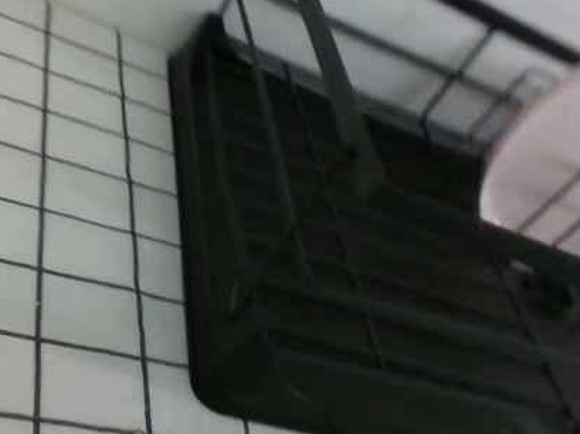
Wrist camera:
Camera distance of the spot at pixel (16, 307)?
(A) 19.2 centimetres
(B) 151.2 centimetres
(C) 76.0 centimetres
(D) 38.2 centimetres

(D)

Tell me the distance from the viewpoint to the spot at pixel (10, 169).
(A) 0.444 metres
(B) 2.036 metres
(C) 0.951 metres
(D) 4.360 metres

(A)

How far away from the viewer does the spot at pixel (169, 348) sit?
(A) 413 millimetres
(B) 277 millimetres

(A)

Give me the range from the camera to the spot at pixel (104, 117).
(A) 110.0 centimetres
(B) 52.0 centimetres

(B)

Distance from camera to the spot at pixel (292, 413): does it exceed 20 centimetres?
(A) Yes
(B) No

(A)

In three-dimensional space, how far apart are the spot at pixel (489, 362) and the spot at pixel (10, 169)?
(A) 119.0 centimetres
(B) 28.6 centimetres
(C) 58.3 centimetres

(B)

